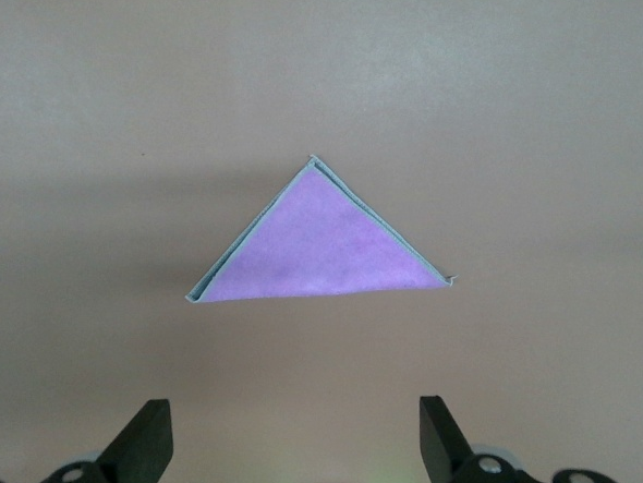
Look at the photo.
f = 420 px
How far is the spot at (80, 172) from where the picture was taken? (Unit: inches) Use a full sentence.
Along the camera's viewing axis, the spot at (80, 172) is 19.3 in out.

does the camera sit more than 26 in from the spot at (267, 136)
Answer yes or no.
No

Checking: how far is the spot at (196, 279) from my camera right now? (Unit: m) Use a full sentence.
From where the picture was taken, the spot at (196, 279) is about 0.527 m away.

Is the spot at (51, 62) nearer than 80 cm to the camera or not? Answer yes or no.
Yes

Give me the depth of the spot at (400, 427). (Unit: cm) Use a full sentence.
The z-distance from the camera to the spot at (400, 427) is 59.1 cm.

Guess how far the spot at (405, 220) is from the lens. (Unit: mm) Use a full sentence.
The spot at (405, 220) sits 506 mm from the camera.

